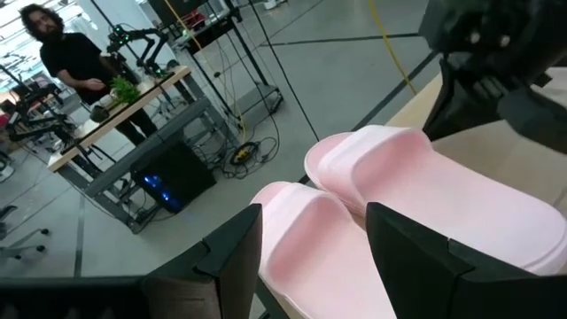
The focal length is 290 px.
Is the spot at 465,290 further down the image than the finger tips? yes
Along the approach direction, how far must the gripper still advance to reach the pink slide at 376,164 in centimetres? 15.0 cm
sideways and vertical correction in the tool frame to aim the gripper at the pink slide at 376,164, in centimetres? 7.3 cm right / 3.6 cm down
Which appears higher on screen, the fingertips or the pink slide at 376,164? the pink slide at 376,164
